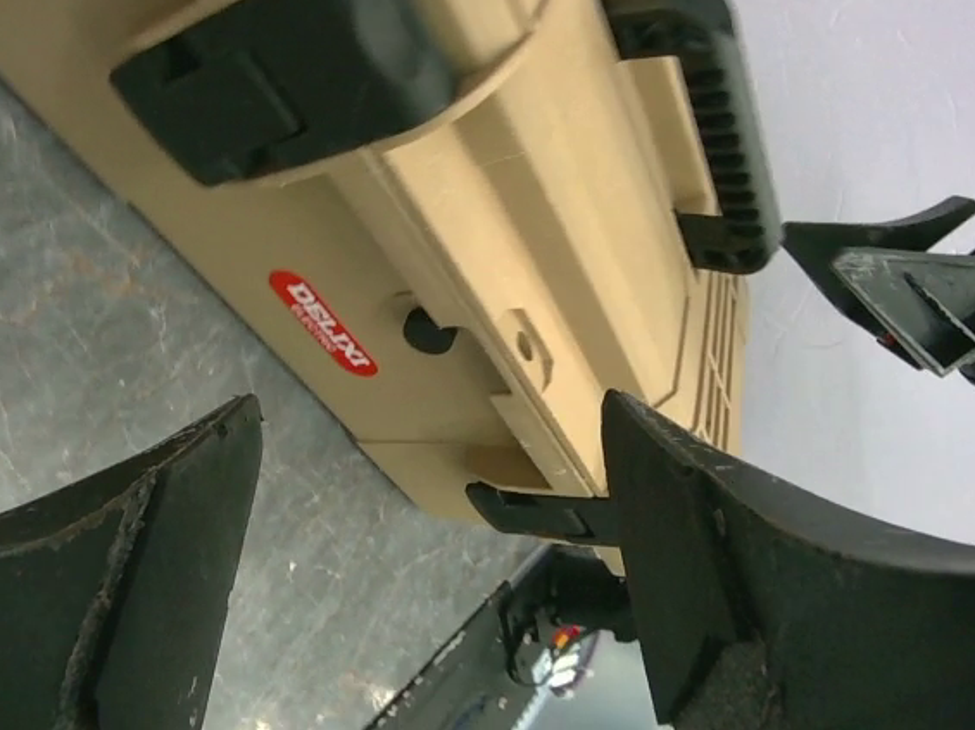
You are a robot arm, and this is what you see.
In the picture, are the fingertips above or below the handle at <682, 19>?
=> The fingertips appear below the handle at <682, 19> in the picture.
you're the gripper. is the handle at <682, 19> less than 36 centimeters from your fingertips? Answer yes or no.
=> Yes.
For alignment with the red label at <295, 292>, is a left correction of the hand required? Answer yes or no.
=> Yes.
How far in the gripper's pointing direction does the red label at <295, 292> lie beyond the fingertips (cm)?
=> The red label at <295, 292> is 13.9 centimeters ahead.
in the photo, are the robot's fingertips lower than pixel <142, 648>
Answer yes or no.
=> No.
